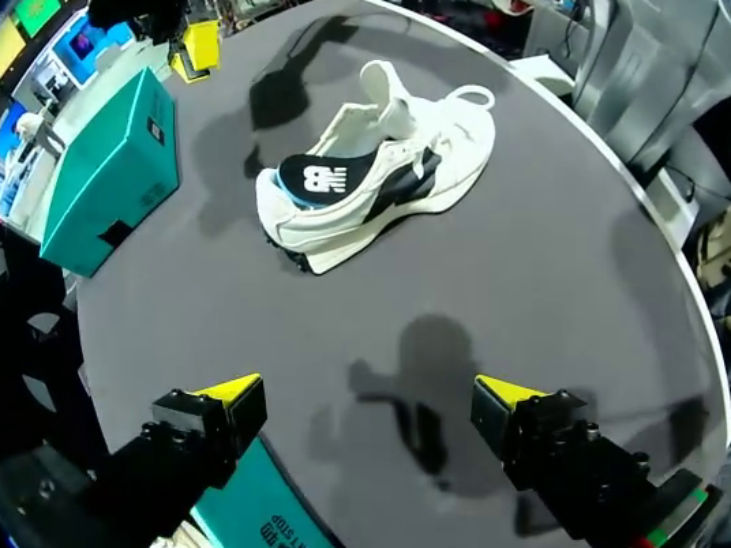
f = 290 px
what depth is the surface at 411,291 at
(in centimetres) About 29.5 centimetres.
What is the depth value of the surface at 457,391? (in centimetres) Roughly 25.8 centimetres.
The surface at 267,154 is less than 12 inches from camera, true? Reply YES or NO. NO.
